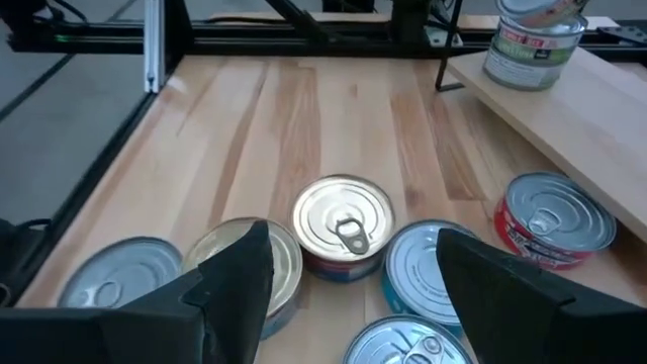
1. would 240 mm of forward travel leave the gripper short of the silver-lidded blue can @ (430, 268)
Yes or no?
no
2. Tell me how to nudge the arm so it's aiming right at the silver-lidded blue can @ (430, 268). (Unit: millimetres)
66 right and 89 down
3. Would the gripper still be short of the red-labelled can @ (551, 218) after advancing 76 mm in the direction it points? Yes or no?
yes
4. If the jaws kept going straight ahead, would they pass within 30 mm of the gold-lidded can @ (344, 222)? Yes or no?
no
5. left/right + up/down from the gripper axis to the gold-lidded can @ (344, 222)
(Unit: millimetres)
2 right and 64 down
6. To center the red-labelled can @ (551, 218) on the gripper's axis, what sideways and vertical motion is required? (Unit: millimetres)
178 right and 68 down
